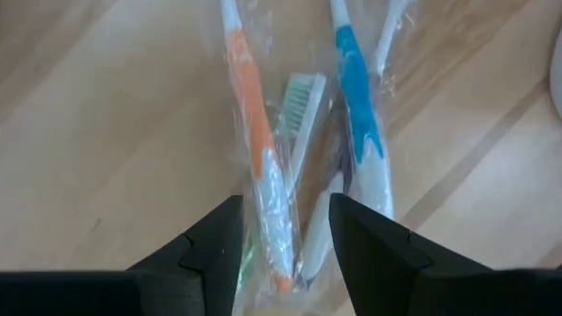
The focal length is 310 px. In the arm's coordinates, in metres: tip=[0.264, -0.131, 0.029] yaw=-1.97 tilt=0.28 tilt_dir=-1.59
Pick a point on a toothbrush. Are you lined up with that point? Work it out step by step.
Toothbrush: pixel (272, 202)
Going straight down, the gripper lands at: (266, 173)
Error right in the picture ≈ 0.003 m
Error up in the picture ≈ -0.015 m
Picture right, in the arm's axes = (cos(yaw), sin(yaw)) = (cos(-1.97), sin(-1.97)) = (-0.389, -0.921)
Picture up, in the arm's axes = (-sin(yaw), cos(yaw)) = (0.921, -0.389)
Move = error right * picture right + error up * picture up = 0.003 * (-0.389, -0.921) + (-0.015) * (0.921, -0.389) = (-0.015, 0.003) m
New position = tip + move = (0.264, -0.131) + (-0.015, 0.003) = (0.249, -0.128) m
Length of the move = sqrt((-0.015)^2 + 0.003^2) = 0.015 m
Lined up (within 0.02 m)? 0.015 < 0.02, so yes
